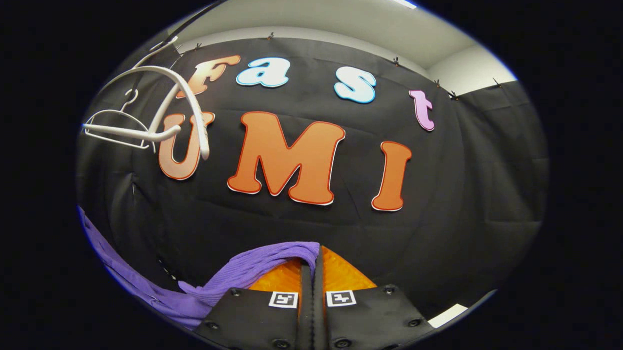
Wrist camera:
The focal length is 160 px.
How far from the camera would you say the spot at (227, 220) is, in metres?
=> around 0.512 metres
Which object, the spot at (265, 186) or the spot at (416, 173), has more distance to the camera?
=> the spot at (416, 173)
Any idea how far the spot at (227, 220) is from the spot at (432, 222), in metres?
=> around 0.942 metres
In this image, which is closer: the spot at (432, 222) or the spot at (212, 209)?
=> the spot at (212, 209)
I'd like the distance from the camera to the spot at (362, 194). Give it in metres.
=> around 0.574 metres
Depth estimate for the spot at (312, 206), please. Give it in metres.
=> around 0.548 metres
